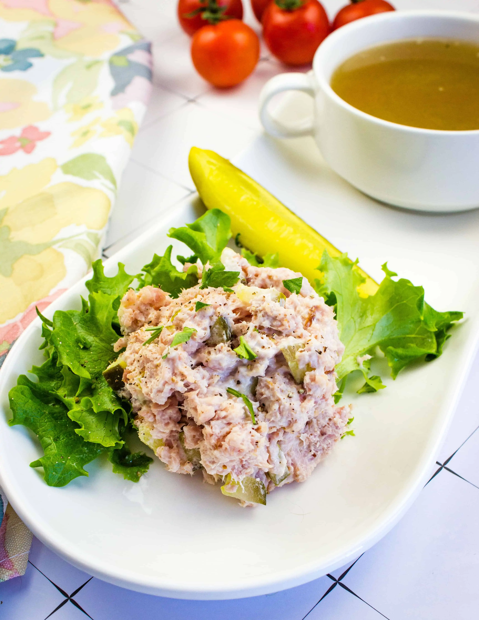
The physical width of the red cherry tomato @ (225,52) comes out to 4 cm.
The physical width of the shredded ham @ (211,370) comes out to 9 cm.
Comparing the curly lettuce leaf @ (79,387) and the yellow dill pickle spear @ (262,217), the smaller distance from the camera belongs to the curly lettuce leaf.
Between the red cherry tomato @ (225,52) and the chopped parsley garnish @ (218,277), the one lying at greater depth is the red cherry tomato.
